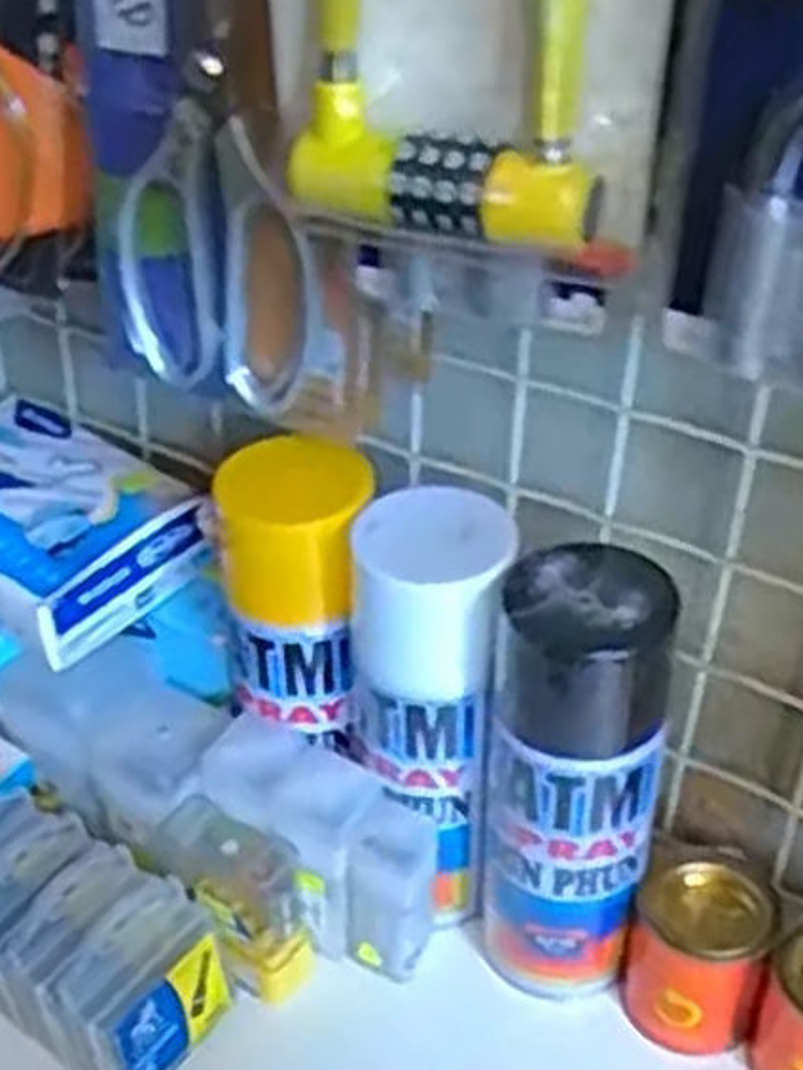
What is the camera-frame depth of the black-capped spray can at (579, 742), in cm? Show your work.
Opposite edges: (596, 542), (544, 998)
Actual size across the line of sight: about 18.2 cm
Apparent size = sqrt((596 - 544)^2 + (998 - 542)^2) = 459 px
Focal length: about 1440 px
Distance from the camera = focal length * actual size / apparent size = 1440 * 18.2 / 459 = 57.1 cm
